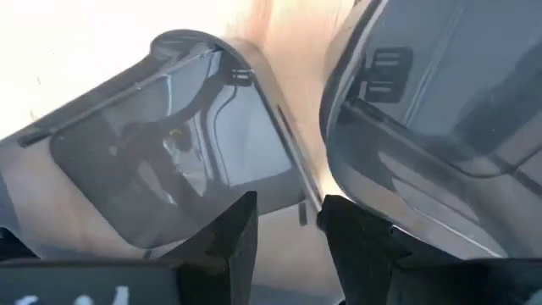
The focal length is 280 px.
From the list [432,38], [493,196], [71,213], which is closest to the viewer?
[432,38]

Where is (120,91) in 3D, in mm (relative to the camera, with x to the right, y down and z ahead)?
(-90, -38, 166)

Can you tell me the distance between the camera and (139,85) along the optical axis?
0.537 feet

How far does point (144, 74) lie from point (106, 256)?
0.169 m

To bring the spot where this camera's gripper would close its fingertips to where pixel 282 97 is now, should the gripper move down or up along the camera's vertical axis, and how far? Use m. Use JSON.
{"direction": "up", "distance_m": 0.052}

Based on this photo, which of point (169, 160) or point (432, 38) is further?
point (169, 160)

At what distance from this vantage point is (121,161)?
0.190 metres

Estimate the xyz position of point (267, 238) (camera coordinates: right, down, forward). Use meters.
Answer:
(-0.002, 0.065, 0.212)

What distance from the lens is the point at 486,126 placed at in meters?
0.155

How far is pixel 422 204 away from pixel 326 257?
0.082 meters

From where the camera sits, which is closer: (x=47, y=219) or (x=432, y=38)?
(x=432, y=38)

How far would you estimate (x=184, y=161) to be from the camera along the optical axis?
0.186 meters

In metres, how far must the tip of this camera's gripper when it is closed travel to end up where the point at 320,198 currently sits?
0.086

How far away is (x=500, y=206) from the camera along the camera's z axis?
173 millimetres

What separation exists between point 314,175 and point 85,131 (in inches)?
6.13

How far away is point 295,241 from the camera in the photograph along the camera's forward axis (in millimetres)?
212

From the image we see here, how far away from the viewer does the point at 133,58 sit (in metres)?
0.156

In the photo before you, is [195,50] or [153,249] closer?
[195,50]

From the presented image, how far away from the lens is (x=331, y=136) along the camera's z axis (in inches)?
6.54

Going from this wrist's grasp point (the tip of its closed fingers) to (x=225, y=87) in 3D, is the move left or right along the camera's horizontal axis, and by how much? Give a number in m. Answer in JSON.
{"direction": "left", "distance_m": 0.036}

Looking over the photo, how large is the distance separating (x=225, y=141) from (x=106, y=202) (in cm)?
11.2

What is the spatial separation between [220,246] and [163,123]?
0.131 meters

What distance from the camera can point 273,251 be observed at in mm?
218

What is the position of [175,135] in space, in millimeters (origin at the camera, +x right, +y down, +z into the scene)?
(-61, -12, 178)

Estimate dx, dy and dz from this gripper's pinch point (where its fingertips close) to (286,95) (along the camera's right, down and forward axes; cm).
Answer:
(0.0, -5.3, 5.0)

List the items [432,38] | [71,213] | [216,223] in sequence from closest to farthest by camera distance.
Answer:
[216,223]
[432,38]
[71,213]

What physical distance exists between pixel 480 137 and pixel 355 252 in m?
0.134
